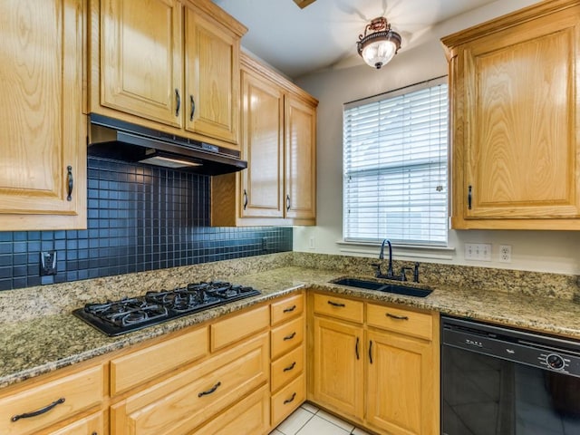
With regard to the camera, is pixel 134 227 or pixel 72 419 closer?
pixel 72 419

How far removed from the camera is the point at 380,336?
5.98ft

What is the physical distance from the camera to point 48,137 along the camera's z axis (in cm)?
115

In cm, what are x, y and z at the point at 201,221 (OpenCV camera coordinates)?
(-65, 3, 213)

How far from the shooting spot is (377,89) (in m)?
2.46

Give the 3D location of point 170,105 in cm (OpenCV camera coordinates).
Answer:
(-63, -59, 154)

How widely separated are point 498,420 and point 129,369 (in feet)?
5.66

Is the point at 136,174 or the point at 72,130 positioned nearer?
the point at 72,130

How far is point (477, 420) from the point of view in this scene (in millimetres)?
1492

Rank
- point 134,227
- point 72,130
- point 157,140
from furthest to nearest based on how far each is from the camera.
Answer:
point 134,227, point 157,140, point 72,130

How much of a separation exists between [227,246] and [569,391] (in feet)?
6.83

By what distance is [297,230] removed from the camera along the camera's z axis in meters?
2.93

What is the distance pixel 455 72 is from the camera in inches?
70.6

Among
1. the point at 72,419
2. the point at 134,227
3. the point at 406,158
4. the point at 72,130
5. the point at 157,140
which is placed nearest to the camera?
the point at 72,419

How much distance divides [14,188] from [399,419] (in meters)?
2.23

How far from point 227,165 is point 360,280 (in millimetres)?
1387

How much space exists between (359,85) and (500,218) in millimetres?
1592

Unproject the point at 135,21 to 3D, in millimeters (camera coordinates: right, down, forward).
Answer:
(-740, -939, 1396)

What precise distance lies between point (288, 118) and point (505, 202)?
1636 millimetres

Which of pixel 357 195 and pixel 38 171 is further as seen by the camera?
pixel 357 195

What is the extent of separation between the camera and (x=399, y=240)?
93.4 inches

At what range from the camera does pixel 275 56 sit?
260cm

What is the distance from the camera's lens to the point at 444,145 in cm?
216
